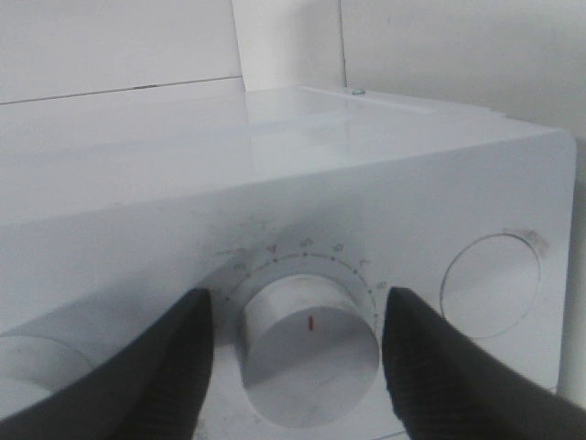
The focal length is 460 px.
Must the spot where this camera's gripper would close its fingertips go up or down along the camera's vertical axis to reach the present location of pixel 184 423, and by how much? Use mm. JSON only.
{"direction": "down", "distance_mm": 19}

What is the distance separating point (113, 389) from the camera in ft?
0.24

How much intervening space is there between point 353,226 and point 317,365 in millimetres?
38

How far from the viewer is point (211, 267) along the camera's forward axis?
12.1cm

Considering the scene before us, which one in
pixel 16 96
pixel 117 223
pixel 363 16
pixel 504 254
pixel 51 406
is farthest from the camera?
pixel 16 96

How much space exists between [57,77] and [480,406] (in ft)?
2.59

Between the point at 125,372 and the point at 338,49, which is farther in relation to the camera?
the point at 338,49

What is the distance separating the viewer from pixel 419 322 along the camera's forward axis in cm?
9.9

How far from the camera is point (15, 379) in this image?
10.0cm

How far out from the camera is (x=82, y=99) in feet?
2.42

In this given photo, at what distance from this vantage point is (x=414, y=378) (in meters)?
0.10

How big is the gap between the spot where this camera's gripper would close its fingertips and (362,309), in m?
0.02

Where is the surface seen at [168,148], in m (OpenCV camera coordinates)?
(-0.047, -0.021, 0.172)

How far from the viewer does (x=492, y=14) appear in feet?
0.62

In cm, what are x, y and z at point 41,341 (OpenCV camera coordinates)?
(-6.2, 3.4, 11.4)

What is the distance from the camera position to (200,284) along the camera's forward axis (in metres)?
0.12

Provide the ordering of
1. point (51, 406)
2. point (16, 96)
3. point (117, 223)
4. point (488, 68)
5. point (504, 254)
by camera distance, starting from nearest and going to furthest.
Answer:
1. point (51, 406)
2. point (117, 223)
3. point (504, 254)
4. point (488, 68)
5. point (16, 96)

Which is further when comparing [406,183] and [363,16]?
[363,16]

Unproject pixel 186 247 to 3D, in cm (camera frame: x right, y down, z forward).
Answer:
(-2.8, 1.2, 11.8)

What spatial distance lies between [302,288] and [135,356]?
49mm

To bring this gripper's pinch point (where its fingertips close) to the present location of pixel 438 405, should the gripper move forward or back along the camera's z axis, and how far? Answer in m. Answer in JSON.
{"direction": "back", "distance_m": 0.033}

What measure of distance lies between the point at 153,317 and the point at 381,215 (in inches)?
2.64

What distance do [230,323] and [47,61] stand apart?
0.73 metres

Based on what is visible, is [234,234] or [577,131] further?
[577,131]

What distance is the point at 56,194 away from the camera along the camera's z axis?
0.12m

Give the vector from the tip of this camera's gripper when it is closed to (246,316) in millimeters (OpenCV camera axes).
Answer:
(-13, -1, 1)

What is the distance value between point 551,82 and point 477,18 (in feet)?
0.17
